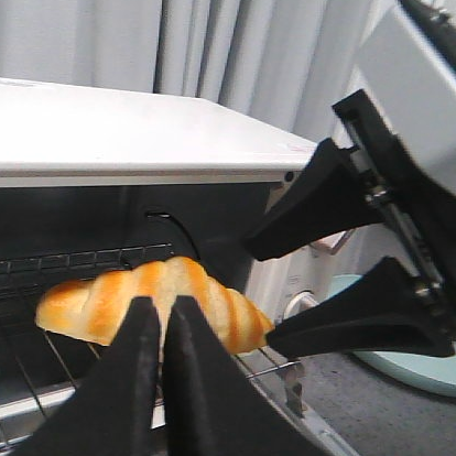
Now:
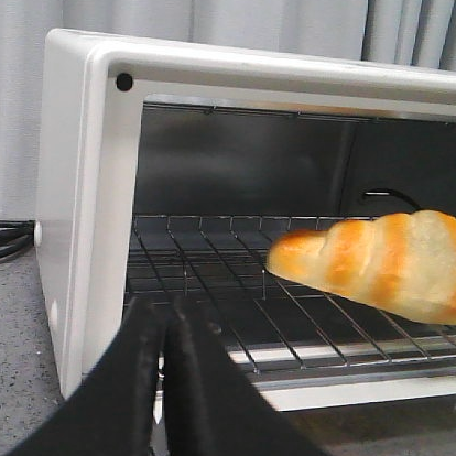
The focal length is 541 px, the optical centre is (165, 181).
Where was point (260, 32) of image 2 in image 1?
[53, 50]
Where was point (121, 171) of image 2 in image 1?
out of view
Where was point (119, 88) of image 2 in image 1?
out of view
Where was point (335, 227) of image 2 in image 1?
[99, 279]
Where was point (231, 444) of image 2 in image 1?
on the gripper
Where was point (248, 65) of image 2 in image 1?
out of view
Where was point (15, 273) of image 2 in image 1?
out of view
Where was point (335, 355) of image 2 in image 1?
hidden
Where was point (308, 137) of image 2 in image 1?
hidden
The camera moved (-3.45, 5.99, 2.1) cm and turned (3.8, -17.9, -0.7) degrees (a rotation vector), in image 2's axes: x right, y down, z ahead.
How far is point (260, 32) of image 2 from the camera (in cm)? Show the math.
In image 1: (53, 50)
Lens distortion: small
Without the rotation = (53, 50) rotated by (-3.8, 17.9, 0.7) degrees = (226, 89)
Shift in y = 89 − 32 = 57 px
Pixels from centre = 89 − 181 = -92 px
Depth = (focal length × move down − pixels from centre × move ahead) ÷ shift = (541 × 5.99 − (-92) × 2.1) ÷ 57 = (3240.59 − (-193.2)) ÷ 57 = 3433.79 ÷ 57 = 60.2 cm
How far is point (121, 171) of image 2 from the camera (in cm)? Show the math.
In image 1: out of view, so can't triangulate
Depth by eye ≈ 25.1 cm
